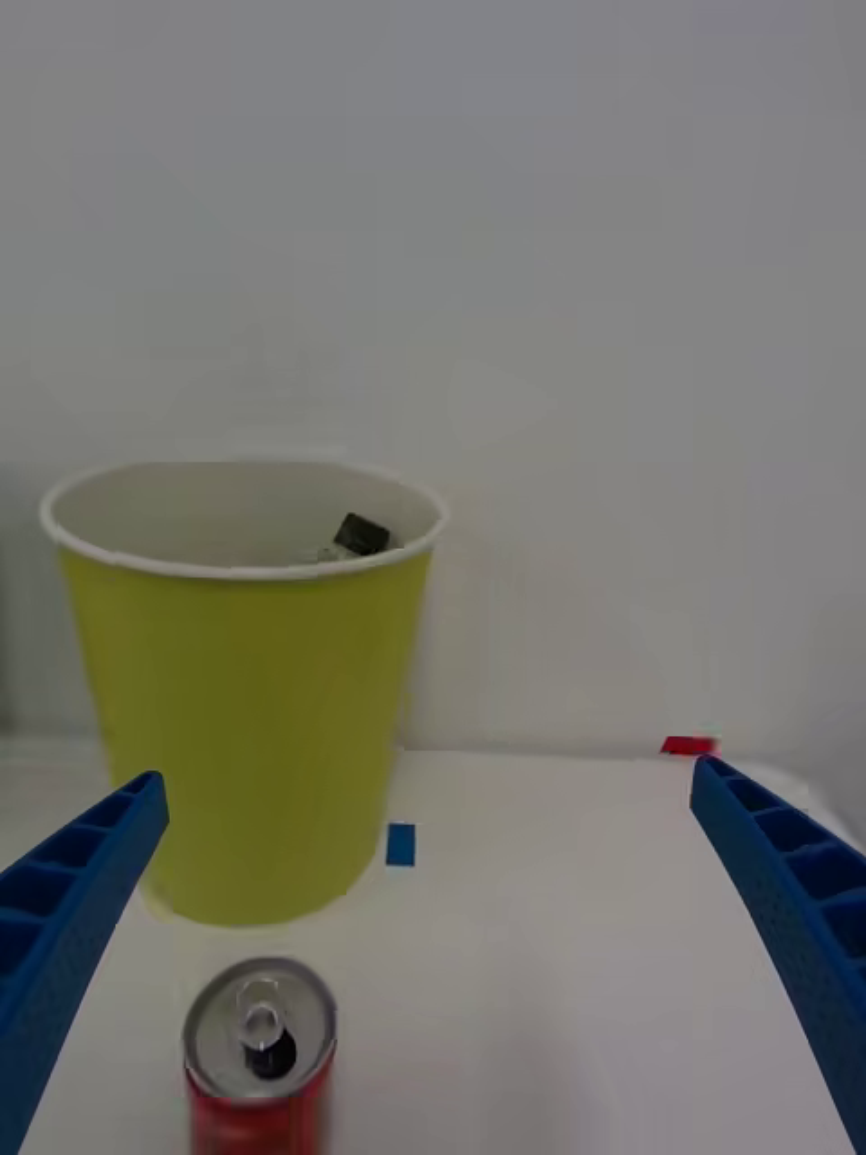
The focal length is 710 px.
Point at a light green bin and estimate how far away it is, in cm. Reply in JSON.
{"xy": [253, 722], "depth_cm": 33.1}
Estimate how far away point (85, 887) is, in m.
0.106
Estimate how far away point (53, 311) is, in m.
0.415
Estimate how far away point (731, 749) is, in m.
0.581
